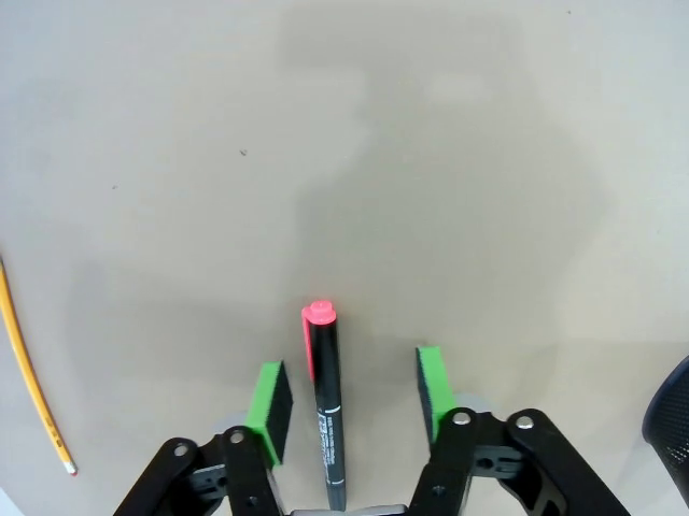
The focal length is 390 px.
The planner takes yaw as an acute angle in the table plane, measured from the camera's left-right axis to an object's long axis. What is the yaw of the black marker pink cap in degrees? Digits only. 73
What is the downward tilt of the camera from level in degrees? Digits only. 69
